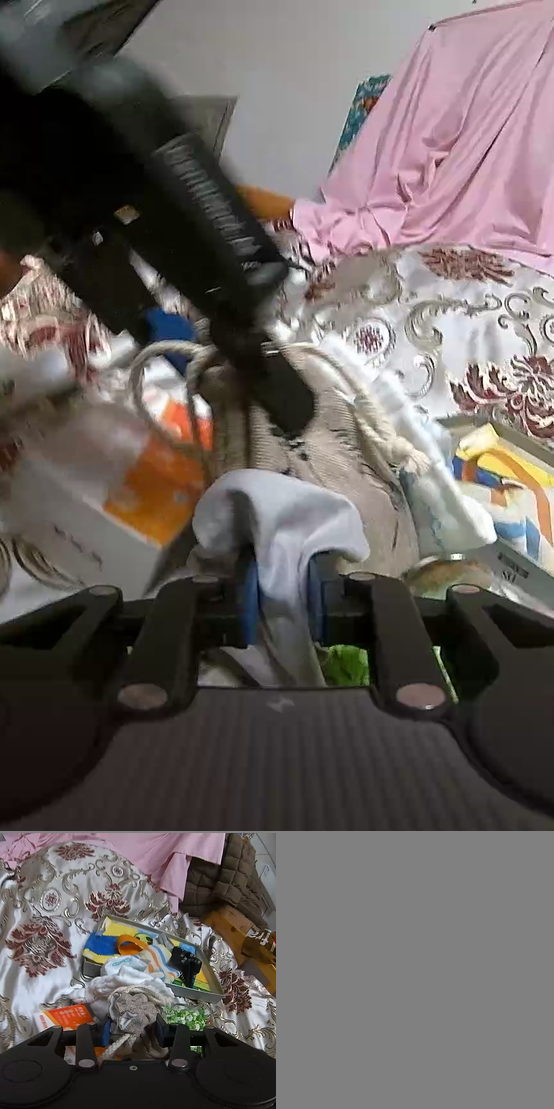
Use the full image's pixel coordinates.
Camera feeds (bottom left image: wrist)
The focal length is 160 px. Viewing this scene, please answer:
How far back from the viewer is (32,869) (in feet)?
1.177

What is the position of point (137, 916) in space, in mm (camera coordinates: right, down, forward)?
(-2, -204, 568)

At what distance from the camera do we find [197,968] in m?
0.374

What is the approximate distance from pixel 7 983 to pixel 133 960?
0.709 feet

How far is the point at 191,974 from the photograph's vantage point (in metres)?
0.385

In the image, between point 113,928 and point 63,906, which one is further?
point 113,928

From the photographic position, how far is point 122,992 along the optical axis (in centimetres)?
14.3

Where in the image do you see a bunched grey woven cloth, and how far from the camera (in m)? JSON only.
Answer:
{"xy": [135, 1013], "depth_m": 0.128}

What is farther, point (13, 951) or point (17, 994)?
point (13, 951)

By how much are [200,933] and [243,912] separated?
347mm

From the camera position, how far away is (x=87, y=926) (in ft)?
1.445

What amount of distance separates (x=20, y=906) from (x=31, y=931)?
127 millimetres

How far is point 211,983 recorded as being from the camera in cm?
43.4

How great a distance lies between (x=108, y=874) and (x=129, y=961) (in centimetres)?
42.4

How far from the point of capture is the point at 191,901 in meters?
0.731

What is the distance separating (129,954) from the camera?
15.86 inches

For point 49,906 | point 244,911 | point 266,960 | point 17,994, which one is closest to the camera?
point 17,994

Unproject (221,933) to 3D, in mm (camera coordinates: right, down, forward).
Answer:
(402, -184, 672)
